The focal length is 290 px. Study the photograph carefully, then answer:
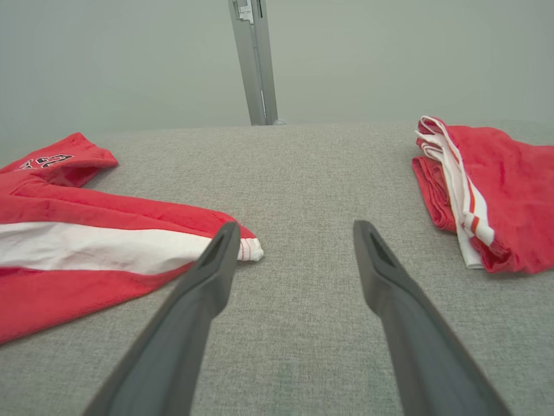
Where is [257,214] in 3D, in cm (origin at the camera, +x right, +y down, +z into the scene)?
(-1.6, 0.6, 24.2)

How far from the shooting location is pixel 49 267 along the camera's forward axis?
205mm

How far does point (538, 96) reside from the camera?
1.826 feet

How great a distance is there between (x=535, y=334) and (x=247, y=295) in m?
0.17

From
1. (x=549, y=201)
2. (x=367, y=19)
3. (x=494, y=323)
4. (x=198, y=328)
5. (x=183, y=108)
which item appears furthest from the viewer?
(x=183, y=108)

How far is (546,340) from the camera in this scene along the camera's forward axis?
0.490 ft

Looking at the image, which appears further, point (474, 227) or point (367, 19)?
point (367, 19)

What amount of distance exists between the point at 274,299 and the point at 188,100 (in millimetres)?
612

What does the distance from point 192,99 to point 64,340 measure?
0.60m

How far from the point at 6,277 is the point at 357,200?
0.27 metres

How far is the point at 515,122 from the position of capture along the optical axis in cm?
35.4

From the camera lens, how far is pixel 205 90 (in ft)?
2.13

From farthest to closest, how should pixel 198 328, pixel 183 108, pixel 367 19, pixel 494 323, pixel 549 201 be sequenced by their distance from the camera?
pixel 183 108 > pixel 367 19 > pixel 549 201 > pixel 494 323 > pixel 198 328

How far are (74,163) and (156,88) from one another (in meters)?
0.45

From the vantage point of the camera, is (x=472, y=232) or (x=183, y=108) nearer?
(x=472, y=232)

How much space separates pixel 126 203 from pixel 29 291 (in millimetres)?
88

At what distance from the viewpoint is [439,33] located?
524 millimetres

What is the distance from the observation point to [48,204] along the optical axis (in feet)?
0.71

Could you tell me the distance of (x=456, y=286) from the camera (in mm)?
178

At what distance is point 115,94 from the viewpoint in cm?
68.4

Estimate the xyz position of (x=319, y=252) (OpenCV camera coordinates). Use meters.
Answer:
(0.031, 0.033, 0.207)

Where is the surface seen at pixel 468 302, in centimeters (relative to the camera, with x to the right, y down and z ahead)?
(11.8, 5.8, 17.0)

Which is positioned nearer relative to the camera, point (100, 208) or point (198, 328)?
point (198, 328)
